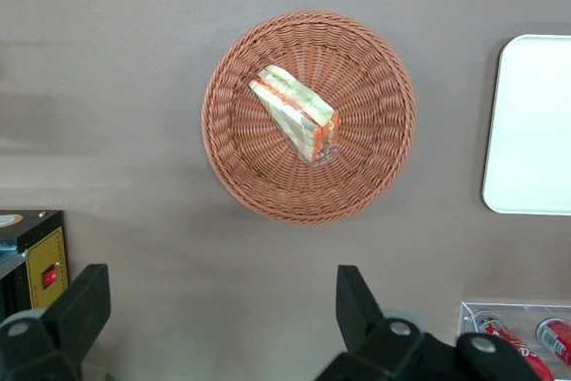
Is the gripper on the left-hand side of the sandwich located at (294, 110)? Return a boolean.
true
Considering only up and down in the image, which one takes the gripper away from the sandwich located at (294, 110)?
down
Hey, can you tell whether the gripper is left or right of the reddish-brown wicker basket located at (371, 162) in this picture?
left
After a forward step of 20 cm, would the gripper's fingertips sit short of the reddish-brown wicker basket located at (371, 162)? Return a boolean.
true
